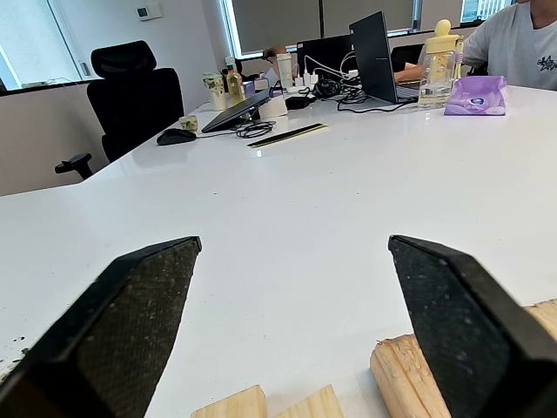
The distance from the camera to point (198, 402) comes out to 15.4cm.
The distance from the camera to point (495, 111) comes out to 54.5cm.
The distance from the camera to point (395, 335) comes out to 17.3cm.
The distance from the camera to point (426, 206) comes out to 30.6cm.
The distance from the camera to point (336, 99) comes out to 100.5cm.
The distance from the camera to point (435, 37) comes out to 58.5cm.
The direct distance between point (495, 111) and point (435, 37) works out to 21.0cm.
The real-world distance between point (336, 99) and point (395, 335) is approximately 100.5cm.
